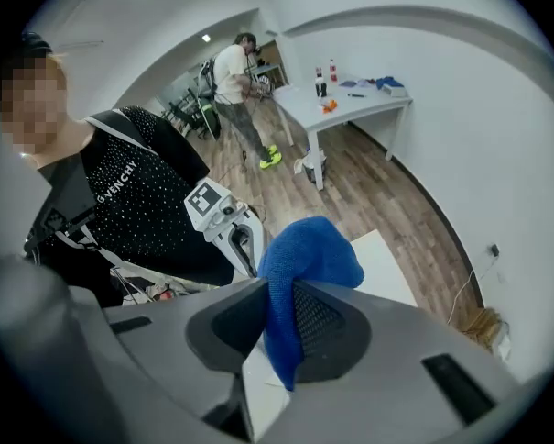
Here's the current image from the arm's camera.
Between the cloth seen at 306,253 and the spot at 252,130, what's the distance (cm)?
roughly 161.7 cm
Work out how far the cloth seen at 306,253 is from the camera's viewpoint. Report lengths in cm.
Roughly 10.0 cm from the viewpoint.
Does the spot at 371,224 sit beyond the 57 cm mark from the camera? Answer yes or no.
yes
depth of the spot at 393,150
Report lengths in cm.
The spot at 393,150 sits about 115.9 cm away.
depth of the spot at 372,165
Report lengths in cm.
It's roughly 133.8 cm from the lens.
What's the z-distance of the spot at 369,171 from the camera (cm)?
132.8 cm, roughly.
